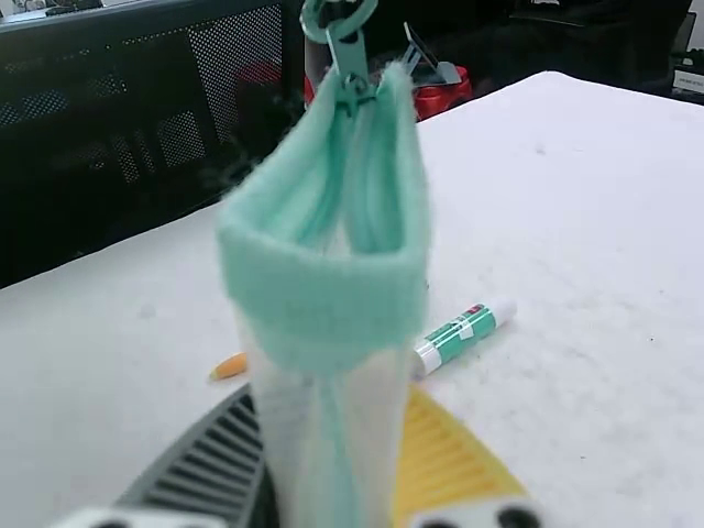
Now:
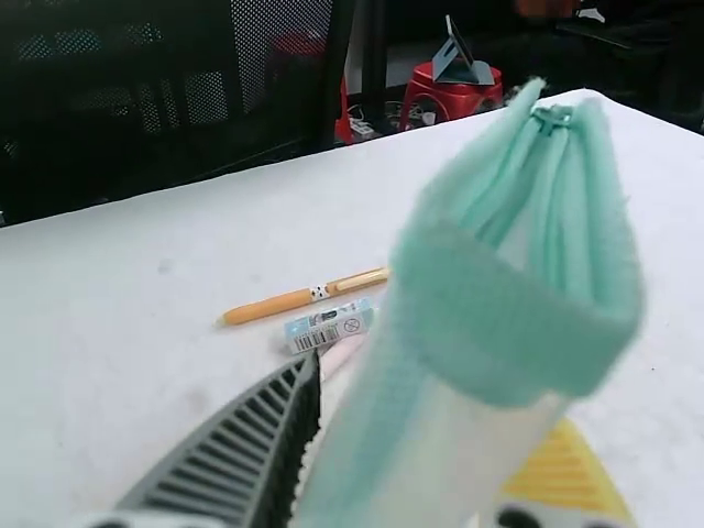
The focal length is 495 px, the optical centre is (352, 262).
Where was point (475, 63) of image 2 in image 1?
[440, 64]
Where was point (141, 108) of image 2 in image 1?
[116, 158]
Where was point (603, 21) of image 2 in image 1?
[559, 4]
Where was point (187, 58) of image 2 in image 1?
[155, 103]
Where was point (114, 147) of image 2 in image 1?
[96, 201]
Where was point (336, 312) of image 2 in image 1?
hidden
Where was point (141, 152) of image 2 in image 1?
[123, 201]
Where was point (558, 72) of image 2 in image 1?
[522, 59]
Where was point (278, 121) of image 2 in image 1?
[254, 150]
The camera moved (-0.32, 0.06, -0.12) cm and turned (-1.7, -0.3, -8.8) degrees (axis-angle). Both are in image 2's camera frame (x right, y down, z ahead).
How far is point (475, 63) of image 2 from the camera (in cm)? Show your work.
Match in image 1: (440, 64)
Lens distortion: small
Corrected for the turn = (440, 64) rotated by (1.7, 0.3, 8.8) degrees = (475, 63)
Parallax in x = 475 - 475 = 0 px, too small to triangulate
Depth by eye ≈ 177.5 cm
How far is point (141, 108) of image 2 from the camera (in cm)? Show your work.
Match in image 1: (116, 158)
Lens distortion: small
Corrected for the turn = (116, 158) rotated by (1.7, 0.3, 8.8) degrees = (137, 108)
Parallax in x = 137 - 141 = -4 px, too small to triangulate
Depth by eye ≈ 55.4 cm
